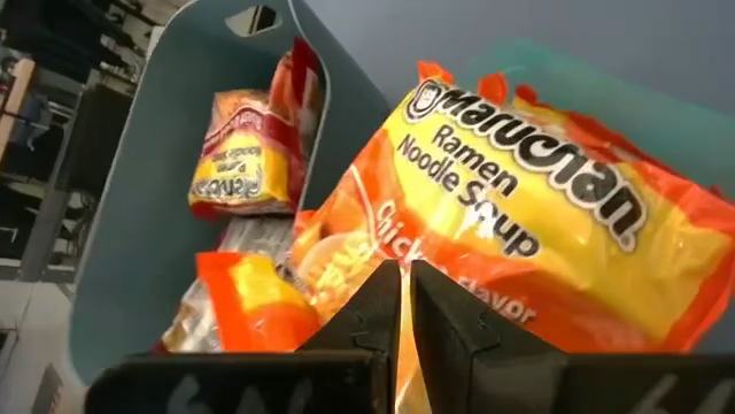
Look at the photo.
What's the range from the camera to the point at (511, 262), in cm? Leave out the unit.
9.9

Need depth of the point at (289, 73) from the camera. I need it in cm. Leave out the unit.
22.7

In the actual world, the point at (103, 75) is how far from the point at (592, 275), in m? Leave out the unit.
3.618

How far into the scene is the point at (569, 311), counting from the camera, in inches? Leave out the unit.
3.6

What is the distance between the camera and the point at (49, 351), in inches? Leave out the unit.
127.9

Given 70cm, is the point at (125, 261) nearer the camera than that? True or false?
true

